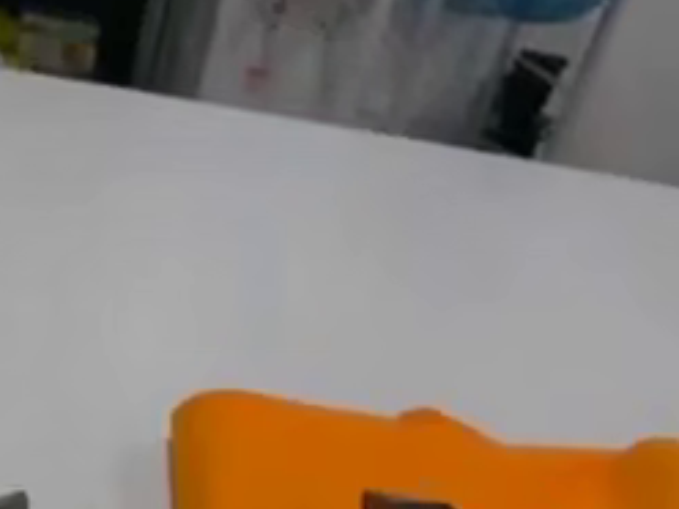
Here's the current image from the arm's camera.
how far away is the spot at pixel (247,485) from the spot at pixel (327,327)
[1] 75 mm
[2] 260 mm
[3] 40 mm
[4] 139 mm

4

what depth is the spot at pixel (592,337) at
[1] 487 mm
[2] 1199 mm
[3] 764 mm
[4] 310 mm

1

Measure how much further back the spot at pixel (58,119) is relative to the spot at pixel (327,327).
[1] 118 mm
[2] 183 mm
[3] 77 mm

1

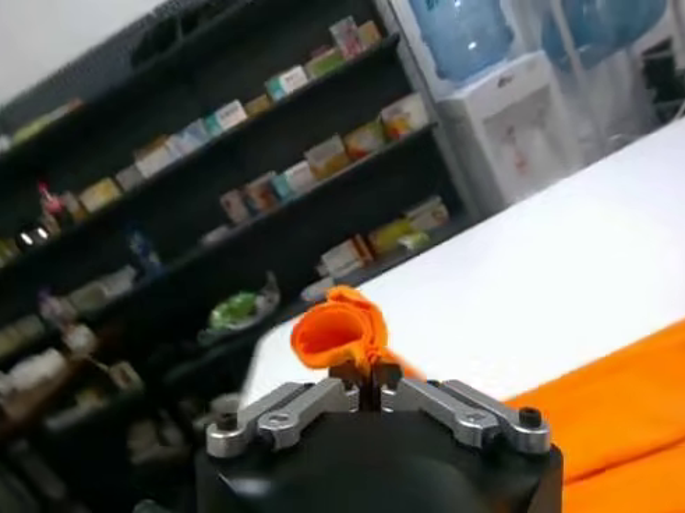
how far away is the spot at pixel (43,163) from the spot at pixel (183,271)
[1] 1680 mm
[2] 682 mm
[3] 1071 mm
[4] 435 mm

2

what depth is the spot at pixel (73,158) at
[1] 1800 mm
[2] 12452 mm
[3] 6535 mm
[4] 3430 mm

1

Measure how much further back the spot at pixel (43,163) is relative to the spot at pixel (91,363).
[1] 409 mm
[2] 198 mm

1

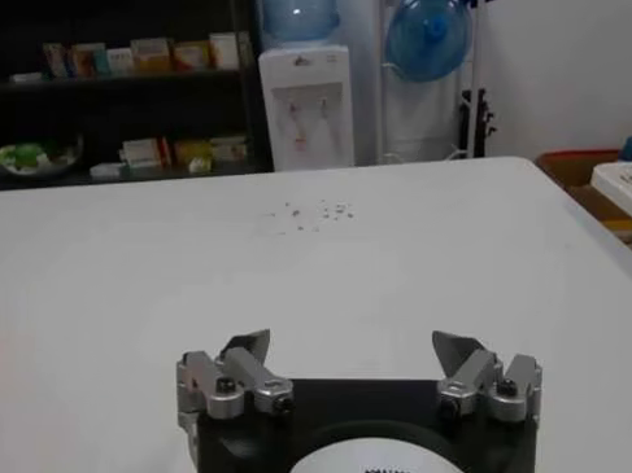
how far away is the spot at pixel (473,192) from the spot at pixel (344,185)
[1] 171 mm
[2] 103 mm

1

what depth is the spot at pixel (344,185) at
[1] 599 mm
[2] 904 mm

1

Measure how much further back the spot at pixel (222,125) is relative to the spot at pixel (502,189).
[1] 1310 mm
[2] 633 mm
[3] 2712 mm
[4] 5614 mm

1

